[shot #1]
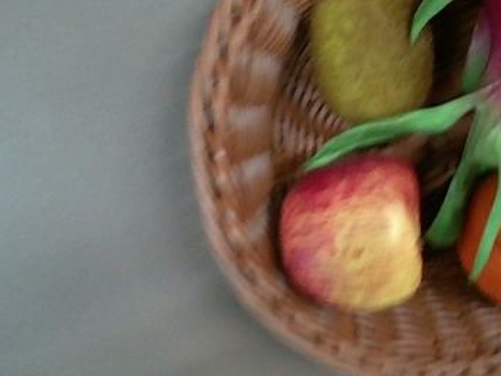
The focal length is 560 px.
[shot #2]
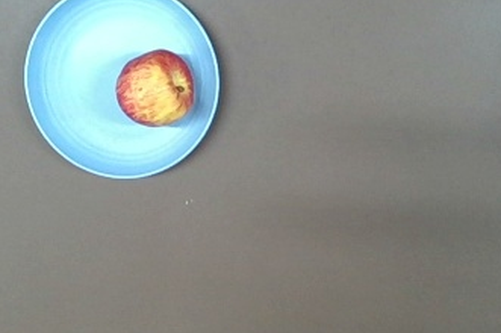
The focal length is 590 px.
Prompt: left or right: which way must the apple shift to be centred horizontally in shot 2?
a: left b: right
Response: b: right

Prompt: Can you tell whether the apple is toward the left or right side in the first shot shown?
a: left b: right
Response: b: right

